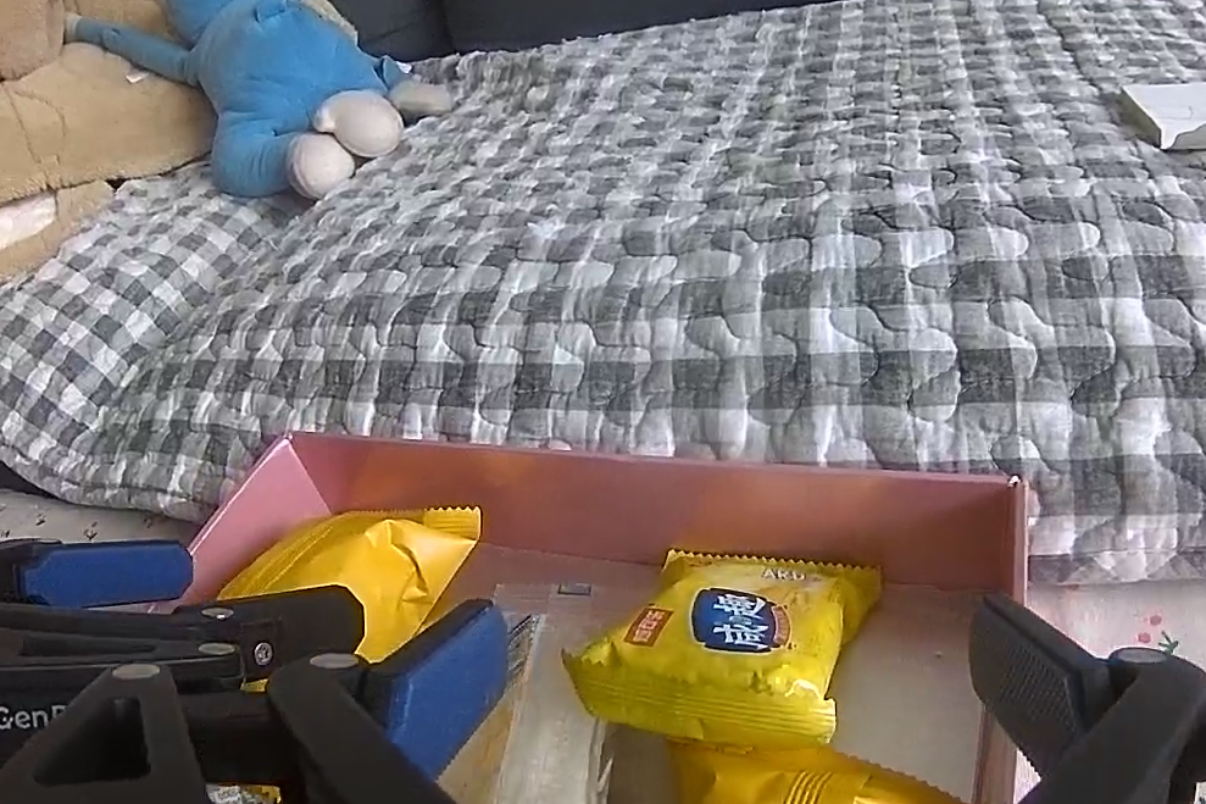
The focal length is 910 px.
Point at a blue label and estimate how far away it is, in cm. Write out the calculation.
Pixel: (733, 633)
Opposite edges: (691, 615), (786, 627)
Size in pixels = √((786 − 691)² + (627 − 615)²) = 96 px
Real size ≈ 2.3 cm
Distance from the camera = focal length × real size ÷ size in pixels = 910 × 2.3 ÷ 96 = 21.8 cm
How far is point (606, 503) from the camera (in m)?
0.266
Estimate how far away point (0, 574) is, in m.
0.179
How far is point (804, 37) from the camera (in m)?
0.581
